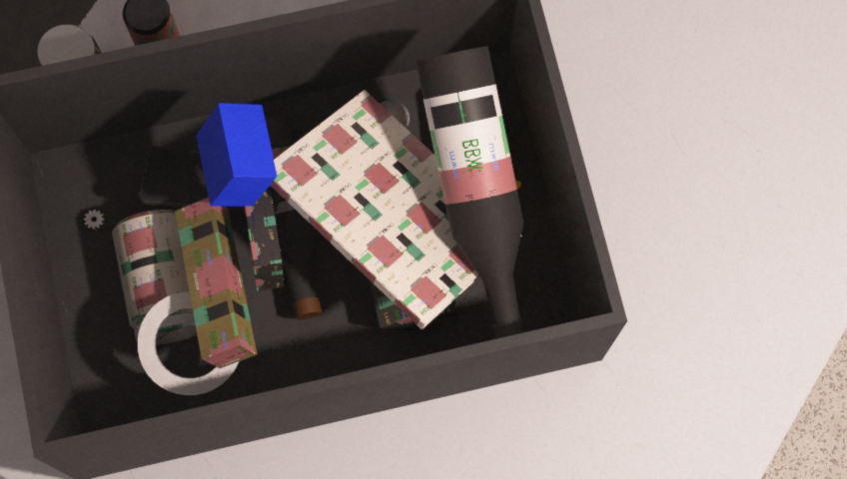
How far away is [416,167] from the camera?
5.631ft

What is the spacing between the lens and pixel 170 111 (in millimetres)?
1837

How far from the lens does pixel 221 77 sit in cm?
177.3

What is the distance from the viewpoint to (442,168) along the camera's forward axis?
5.370 feet

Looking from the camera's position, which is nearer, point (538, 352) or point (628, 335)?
point (538, 352)

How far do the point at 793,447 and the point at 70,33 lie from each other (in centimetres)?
146.7

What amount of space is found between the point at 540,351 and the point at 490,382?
0.455 ft

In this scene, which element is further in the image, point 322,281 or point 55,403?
point 322,281

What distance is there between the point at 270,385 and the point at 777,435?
1.877ft

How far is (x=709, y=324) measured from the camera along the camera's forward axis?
1.821 meters

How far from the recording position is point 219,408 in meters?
1.571

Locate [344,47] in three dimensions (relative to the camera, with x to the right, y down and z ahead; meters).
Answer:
(-0.088, -0.213, 1.772)

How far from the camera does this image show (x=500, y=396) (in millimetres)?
1798

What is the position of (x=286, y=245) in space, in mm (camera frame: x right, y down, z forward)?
(-153, 7, 1782)

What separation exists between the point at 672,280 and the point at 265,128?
512mm

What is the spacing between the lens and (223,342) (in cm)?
164.1

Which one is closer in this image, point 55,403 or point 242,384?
point 55,403

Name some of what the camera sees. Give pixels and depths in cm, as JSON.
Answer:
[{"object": "gear", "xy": [96, 224], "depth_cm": 182.5}, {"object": "bottle", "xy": [475, 173], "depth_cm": 161.8}]
